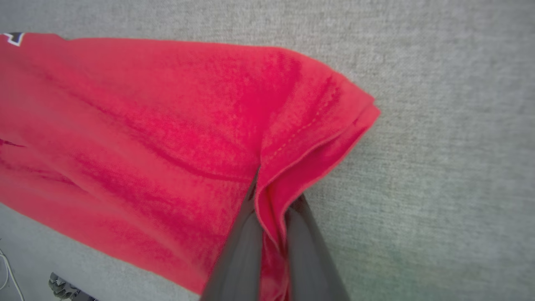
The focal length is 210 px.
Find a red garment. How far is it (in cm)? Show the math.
Position in the image: (146, 126)
Edge pixels: (174, 282), (192, 42)
Apparent size = √((192 - 174)² + (282 - 42)²) = 241 px
True size ≈ 13.7 cm
Distance from the camera = focal length · true size / apparent size = 210 · 13.7 / 241 = 11.9 cm
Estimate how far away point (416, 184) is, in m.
0.081
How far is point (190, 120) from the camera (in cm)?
10.7
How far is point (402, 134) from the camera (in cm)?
8.0
